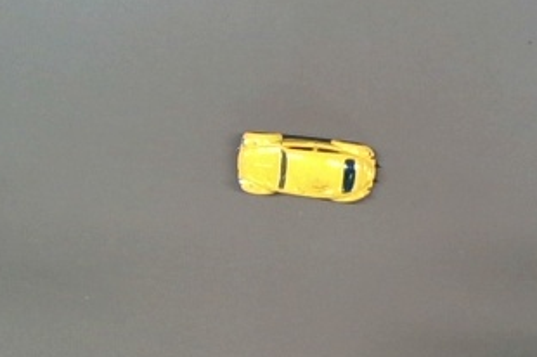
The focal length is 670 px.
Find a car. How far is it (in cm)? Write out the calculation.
Pixel: (305, 167)
Edges: (235, 161), (377, 174)
Size in the image = √((377 − 235)² + (174 − 161)²) = 143 px
Actual size ≈ 10.8 cm
Depth = focal length × actual size / size in the image = 670 × 10.8 / 143 = 50.6 cm
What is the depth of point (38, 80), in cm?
52.6
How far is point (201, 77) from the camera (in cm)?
52.1
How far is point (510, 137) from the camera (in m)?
0.520
